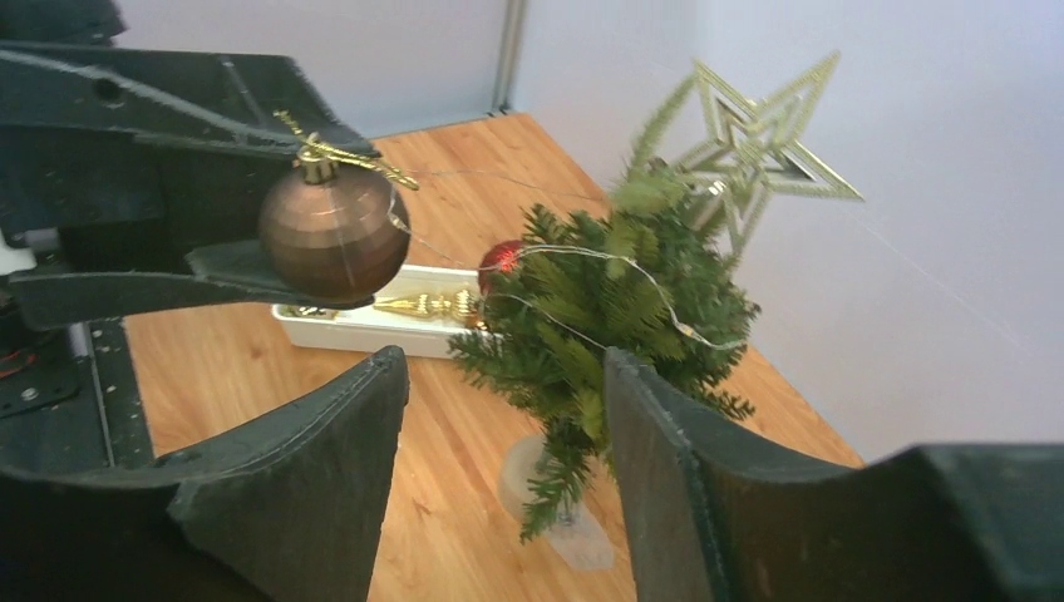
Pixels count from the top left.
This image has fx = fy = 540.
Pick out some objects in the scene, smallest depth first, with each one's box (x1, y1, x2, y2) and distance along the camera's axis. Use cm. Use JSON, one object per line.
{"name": "small green christmas tree", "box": [450, 79, 759, 541], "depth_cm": 30.7}
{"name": "gold ornament", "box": [373, 288, 482, 329], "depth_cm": 66.4}

